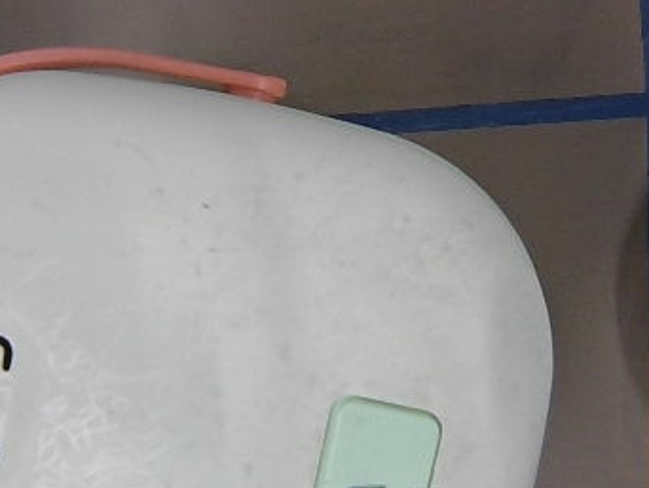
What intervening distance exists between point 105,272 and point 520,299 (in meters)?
0.097

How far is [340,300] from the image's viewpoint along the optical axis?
0.654ft

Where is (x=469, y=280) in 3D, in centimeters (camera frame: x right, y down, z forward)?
(3.3, 0.8, 19.9)

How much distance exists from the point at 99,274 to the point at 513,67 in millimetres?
223

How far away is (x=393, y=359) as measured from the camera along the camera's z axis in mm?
199

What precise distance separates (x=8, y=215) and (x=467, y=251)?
0.108m

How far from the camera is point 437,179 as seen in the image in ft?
0.676

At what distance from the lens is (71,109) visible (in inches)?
8.27

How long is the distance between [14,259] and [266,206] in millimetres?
61

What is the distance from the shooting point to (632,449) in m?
0.378

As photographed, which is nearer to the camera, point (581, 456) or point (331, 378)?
point (331, 378)

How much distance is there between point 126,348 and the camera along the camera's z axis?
0.674 feet

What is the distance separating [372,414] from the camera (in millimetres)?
201

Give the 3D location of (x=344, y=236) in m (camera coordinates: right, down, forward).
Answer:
(0.005, -0.002, 0.199)

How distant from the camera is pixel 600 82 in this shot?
36.1 cm

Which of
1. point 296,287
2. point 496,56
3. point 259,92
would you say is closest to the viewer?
point 296,287

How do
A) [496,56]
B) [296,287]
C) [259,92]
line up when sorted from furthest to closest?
[496,56], [259,92], [296,287]

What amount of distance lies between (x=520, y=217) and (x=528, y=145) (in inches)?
1.21

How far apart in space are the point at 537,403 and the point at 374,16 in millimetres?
213

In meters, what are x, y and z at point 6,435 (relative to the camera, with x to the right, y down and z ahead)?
(-0.076, 0.046, 0.212)

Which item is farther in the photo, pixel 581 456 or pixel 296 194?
pixel 581 456

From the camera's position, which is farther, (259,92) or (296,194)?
(259,92)

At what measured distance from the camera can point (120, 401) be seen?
0.207 metres
